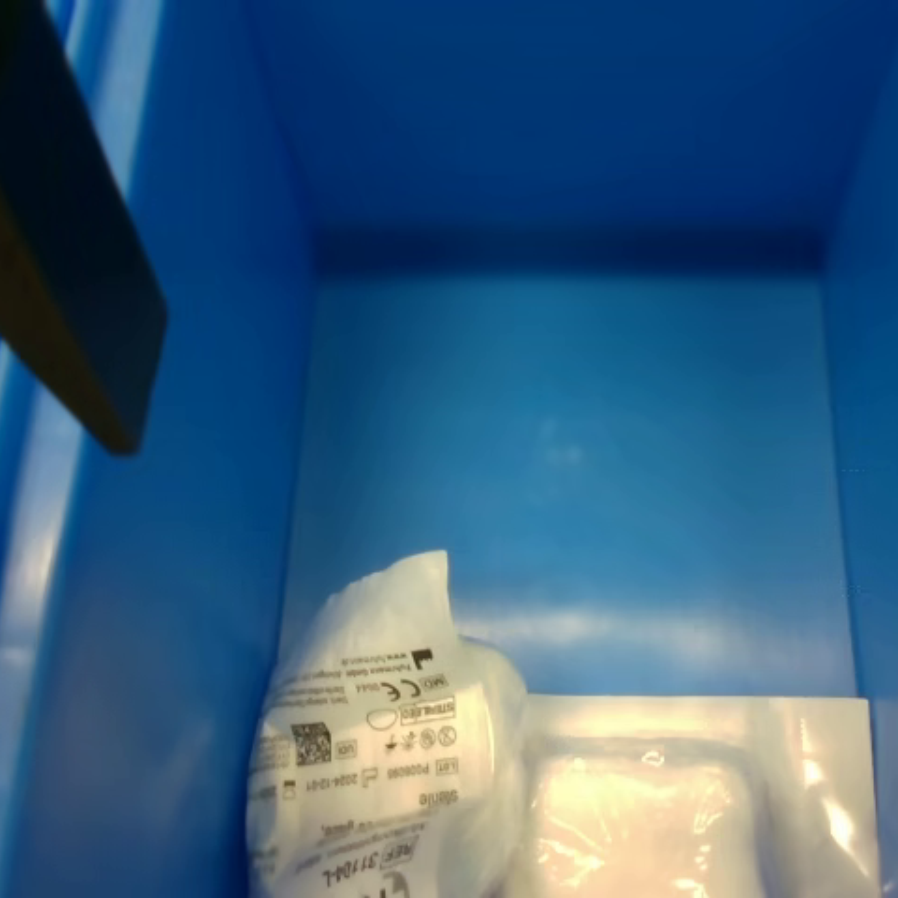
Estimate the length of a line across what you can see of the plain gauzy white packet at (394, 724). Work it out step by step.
Real size ≈ 5.0 cm
Edges: (260, 724), (521, 724)
Size in pixels = 521 - 260 = 261 px
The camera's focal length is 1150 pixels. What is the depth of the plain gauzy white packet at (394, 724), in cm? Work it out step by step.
Distance = focal length × real size / size in pixels = 1150 × 5.0 / 261 = 22.0 cm
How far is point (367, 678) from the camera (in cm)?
21.7
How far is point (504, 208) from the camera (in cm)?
28.1
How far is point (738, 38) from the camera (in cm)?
23.2
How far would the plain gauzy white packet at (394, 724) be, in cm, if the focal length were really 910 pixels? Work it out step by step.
Distance = focal length × real size / size in pixels = 910 × 5.0 / 261 = 17.4 cm
